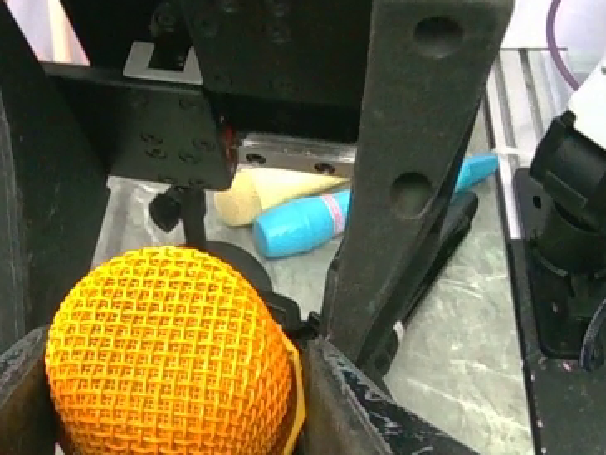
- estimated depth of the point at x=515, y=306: 60.3 centimeters.
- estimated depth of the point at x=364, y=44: 14.7 centimeters.
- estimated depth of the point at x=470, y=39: 12.2 centimeters.
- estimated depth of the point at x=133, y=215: 64.7 centimeters.
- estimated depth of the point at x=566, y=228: 57.2 centimeters.
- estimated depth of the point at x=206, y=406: 11.7 centimeters.
